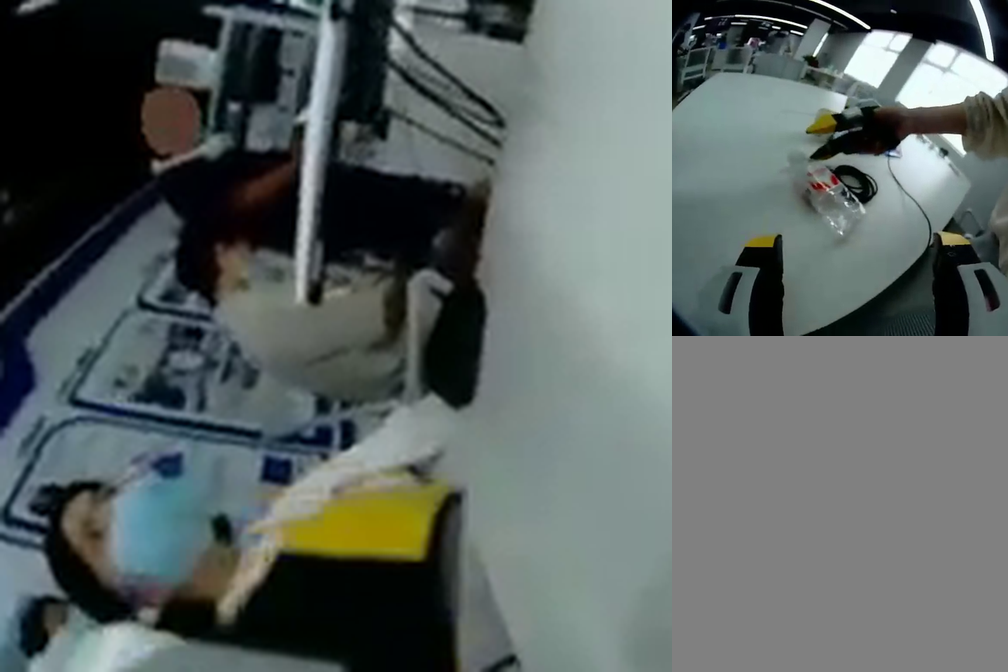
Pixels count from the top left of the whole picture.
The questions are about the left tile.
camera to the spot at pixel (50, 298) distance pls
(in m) Approximately 3.879 meters
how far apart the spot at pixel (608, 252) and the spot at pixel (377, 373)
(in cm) Approximately 138.8 centimeters
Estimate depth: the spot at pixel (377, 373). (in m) Approximately 1.684 meters
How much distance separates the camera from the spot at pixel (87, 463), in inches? Approximately 101.8 inches
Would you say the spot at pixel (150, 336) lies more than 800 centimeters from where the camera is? No
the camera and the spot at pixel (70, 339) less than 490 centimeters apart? Yes
